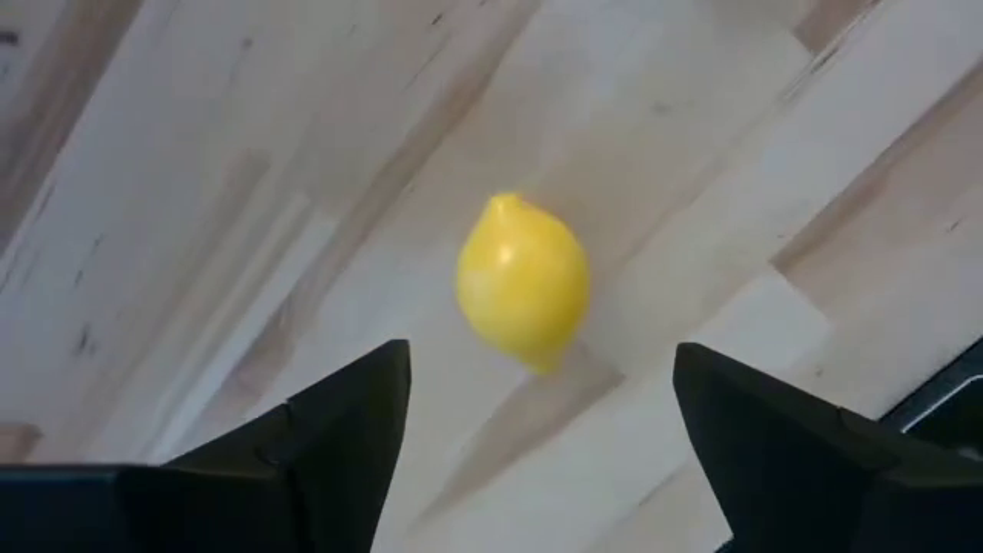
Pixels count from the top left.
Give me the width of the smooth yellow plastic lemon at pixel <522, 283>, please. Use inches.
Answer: 1.7in
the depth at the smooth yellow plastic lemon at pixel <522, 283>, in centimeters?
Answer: 14.7cm
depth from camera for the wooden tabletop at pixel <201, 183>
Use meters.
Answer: 0.171m
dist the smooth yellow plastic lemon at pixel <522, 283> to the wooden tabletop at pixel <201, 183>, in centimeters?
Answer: 11.7cm
